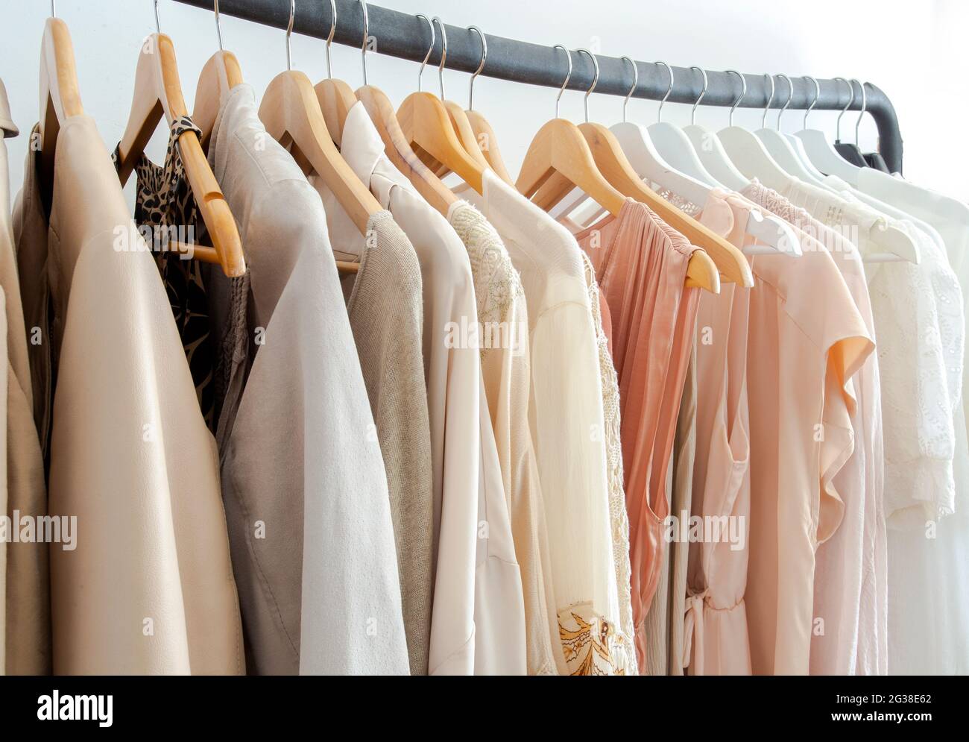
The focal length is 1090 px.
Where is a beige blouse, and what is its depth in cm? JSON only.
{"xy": [441, 383], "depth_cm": 81.8}
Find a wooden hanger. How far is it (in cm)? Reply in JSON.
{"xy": [190, 148], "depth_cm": 82.6}
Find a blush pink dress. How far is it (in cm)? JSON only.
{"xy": [794, 438], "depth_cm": 102.4}
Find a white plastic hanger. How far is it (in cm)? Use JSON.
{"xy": [689, 183], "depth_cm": 113.4}
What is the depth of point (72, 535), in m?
0.701
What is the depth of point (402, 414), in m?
0.795
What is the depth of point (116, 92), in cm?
121.1
